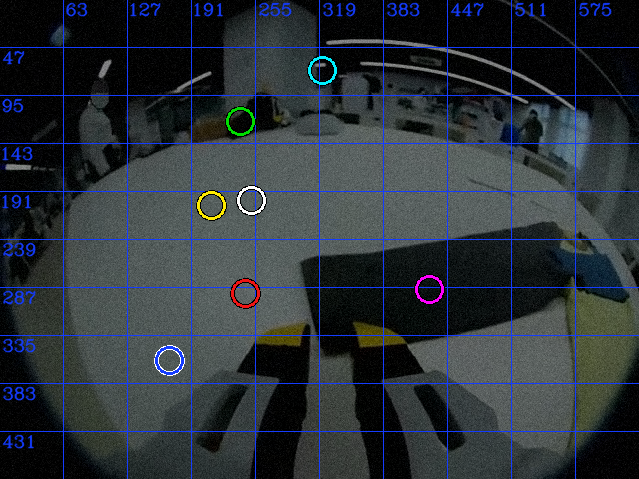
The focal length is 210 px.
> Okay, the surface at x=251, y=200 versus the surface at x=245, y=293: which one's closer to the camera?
The surface at x=245, y=293
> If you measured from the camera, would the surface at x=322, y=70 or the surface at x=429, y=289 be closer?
The surface at x=429, y=289
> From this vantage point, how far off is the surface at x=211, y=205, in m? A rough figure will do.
0.30 metres
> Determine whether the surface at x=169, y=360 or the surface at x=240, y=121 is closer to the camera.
The surface at x=169, y=360
